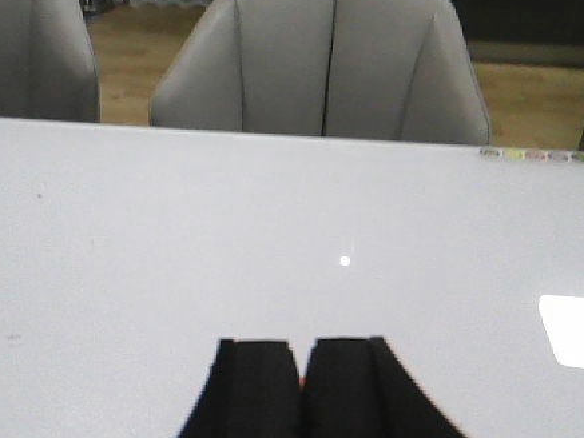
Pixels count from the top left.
1. Does point (529, 261) or point (580, 390) sit farther from the camera?
a) point (529, 261) b) point (580, 390)
a) point (529, 261)
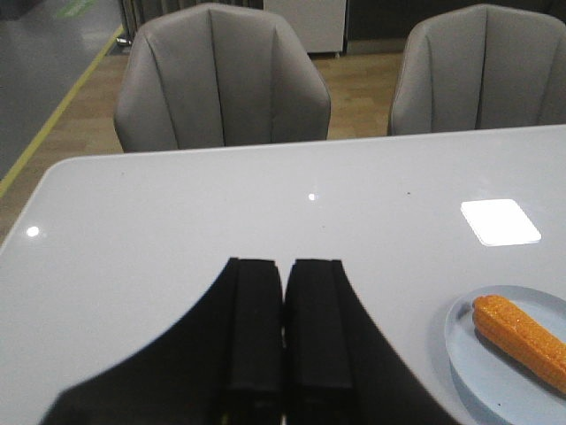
2. Does point (132, 197) or point (368, 251) sit farther from the camera?
a) point (368, 251) b) point (132, 197)
b) point (132, 197)
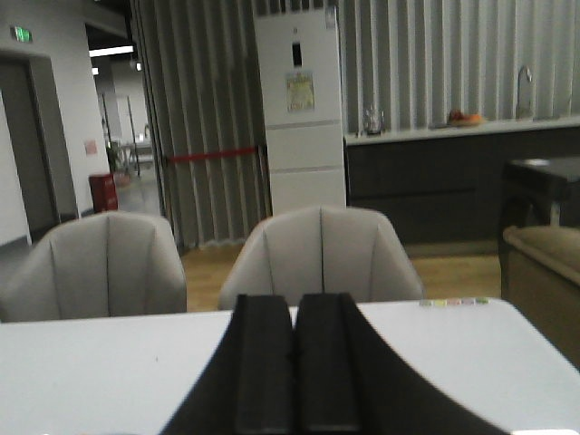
3. Does point (94, 254) or point (14, 372) sit farther from the camera?
a) point (94, 254) b) point (14, 372)
a) point (94, 254)
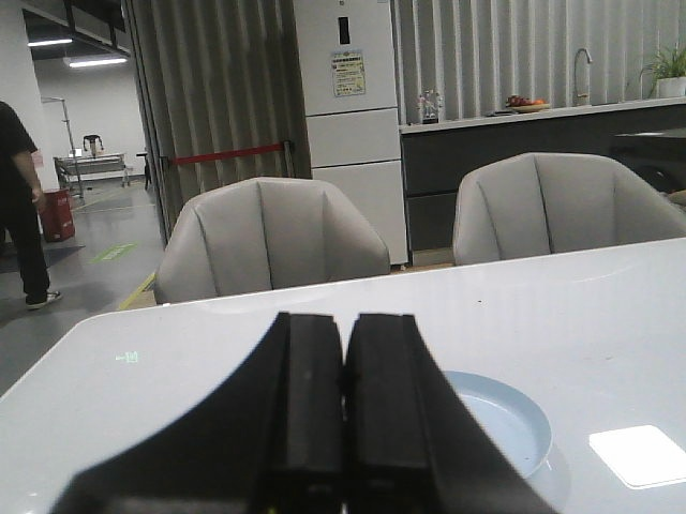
4. Does point (532, 287) or point (145, 358) sit farther from the camera?
a) point (145, 358) b) point (532, 287)
b) point (532, 287)
